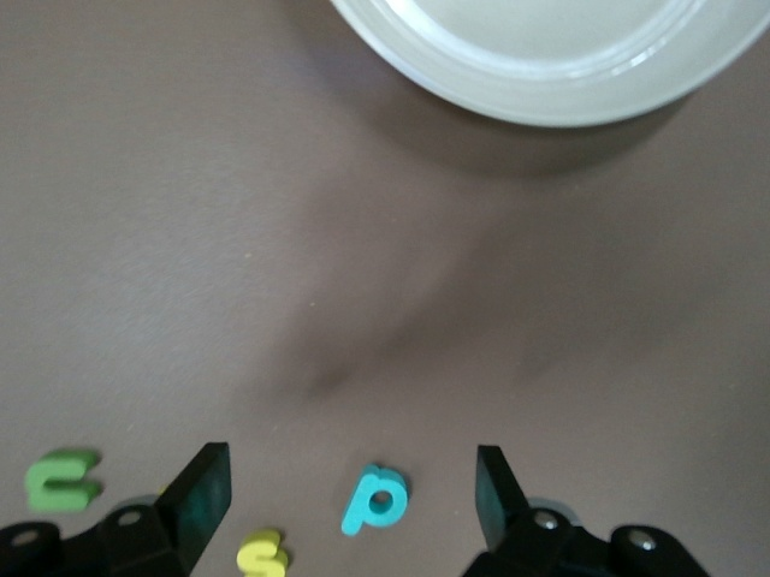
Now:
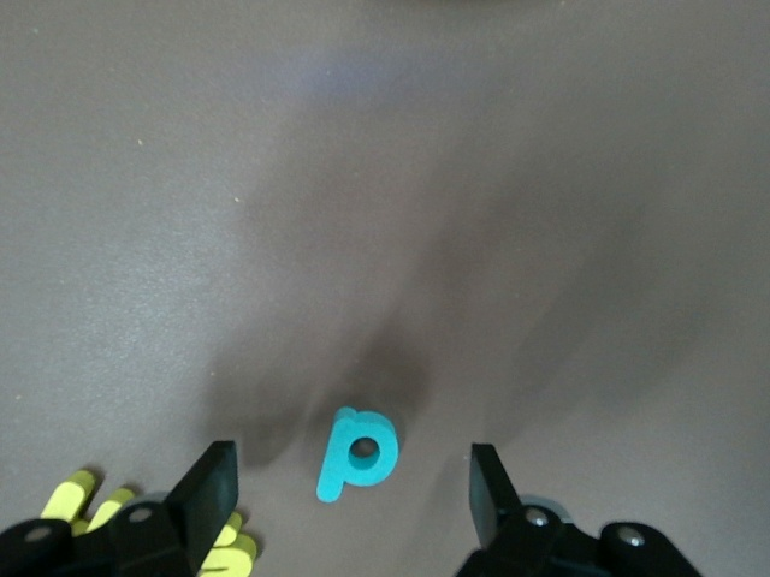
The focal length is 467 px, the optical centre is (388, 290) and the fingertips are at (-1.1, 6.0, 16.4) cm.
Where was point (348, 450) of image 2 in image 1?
[369, 498]
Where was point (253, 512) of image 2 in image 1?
[288, 533]
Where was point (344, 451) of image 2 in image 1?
[366, 498]
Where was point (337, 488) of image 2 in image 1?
[357, 525]
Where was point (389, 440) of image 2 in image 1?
[401, 494]
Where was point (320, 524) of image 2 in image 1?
[339, 549]
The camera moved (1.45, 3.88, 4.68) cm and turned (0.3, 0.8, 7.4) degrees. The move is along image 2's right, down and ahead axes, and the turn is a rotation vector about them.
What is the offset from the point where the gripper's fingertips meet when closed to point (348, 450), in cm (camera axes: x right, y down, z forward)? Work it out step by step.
In image 1: (369, 498)
Lens distortion: small
Corrected for the turn = (369, 498) rotated by (-0.3, -0.8, -7.4) degrees = (390, 502)
Disparity in y = 502 - 450 = 52 px
Pixels from centre = 502 - 290 = 212 px
Depth = (focal length * move down - pixels from centre * move ahead) / disparity = (467 * 3.88 - 212 * 4.68) / 52 = (1811.96 - 992.16) / 52 = 819.8 / 52 = 15.8 cm
Right of the camera = (x - centre x) * depth / focal length = (348 - 388) * 15.8 / 467 = -1.4 cm
Down from the camera = (y - centre y) * depth / focal length = (450 - 290) * 15.8 / 467 = 5.4 cm
Offset = (right, down, depth) - fingertips = (-1.4, 5.4, 15.8) - (-1.1, 6.0, 16.4) = (-0.3, -0.6, -0.6) cm
If I closed now, would that point be between the fingertips? yes
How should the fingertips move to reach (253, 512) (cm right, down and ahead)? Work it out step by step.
In image 1: (288, 533)
Lens distortion: small
Corrected for the turn = (288, 533) rotated by (-0.3, -0.8, -7.4) degrees = (313, 548)
Disparity in x = 313 - 253 = 60 px
Pixels from centre = 313 - 388 = -75 px
Depth = (focal length * move right - pixels from centre * move ahead) / disparity = (467 * 1.45 - (-75) * 4.68) / 60 = (677.15 - (-351)) / 60 = 1028.15 / 60 = 17.1 cm
Right of the camera = (x - centre x) * depth / focal length = (253 - 388) * 17.1 / 467 = -4.9 cm
Down from the camera = (y - centre y) * depth / focal length = (512 - 290) * 17.1 / 467 = 8.1 cm
Offset = (right, down, depth) - fingertips = (-4.9, 8.1, 17.1) - (-1.1, 6.0, 16.4) = (-3.8, 2.1, 0.7) cm
If I closed now, would that point be between the fingertips? no
